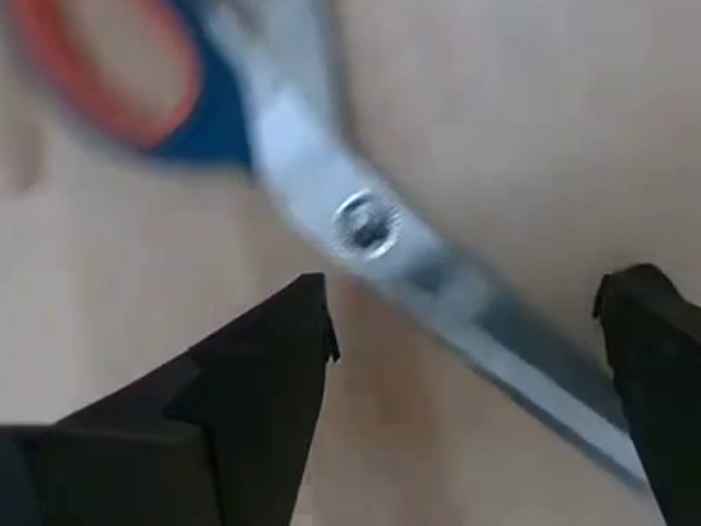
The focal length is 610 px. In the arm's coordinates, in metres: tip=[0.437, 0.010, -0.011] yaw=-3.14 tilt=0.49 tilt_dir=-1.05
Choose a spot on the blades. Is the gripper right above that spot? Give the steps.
Blades: at (421, 295)
Going straight down, the gripper lands at: (472, 296)
Error right in the picture ≈ -0.008 m
Error up in the picture ≈ 0.000 m
Picture right, in the arm's axes = (cos(yaw), sin(yaw)) = (cos(-3.14), sin(-3.14)) = (-1.000, -0.002)
Picture up, in the arm's axes = (-sin(yaw), cos(yaw)) = (0.002, -1.000)
Move = error right · picture right + error up · picture up = -0.008 · (-1.000, -0.002) + 0.000 · (0.002, -1.000) = (0.008, 0.000) m
Goal = tip + move = (0.437, 0.010) + (0.008, 0.000) = (0.445, 0.010) m
Distance to move = √(0.008² + 0.000²) = 0.008 m
Lined up (within 0.02 m)? 0.008 < 0.02, so yes
